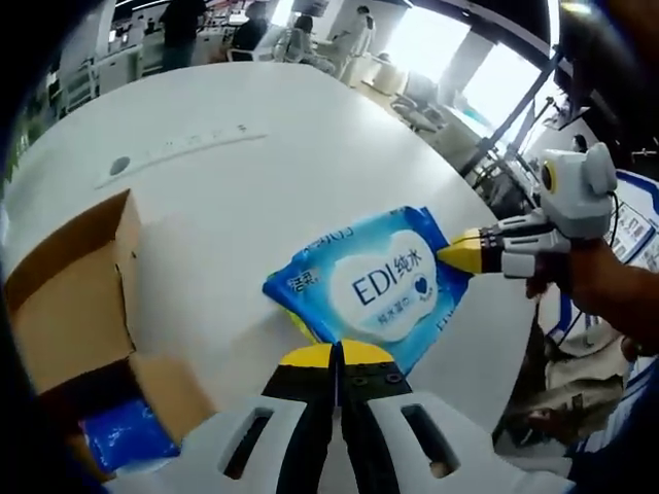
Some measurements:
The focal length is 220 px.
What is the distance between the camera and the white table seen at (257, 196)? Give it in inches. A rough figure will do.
About 9 inches

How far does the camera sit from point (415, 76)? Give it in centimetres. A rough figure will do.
About 182 centimetres

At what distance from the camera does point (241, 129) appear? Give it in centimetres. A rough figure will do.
About 29 centimetres

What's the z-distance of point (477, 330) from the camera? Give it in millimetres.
About 236 millimetres

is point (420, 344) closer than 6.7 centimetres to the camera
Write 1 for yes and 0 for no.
0

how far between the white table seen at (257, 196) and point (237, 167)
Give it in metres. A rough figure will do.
About 0.06 metres

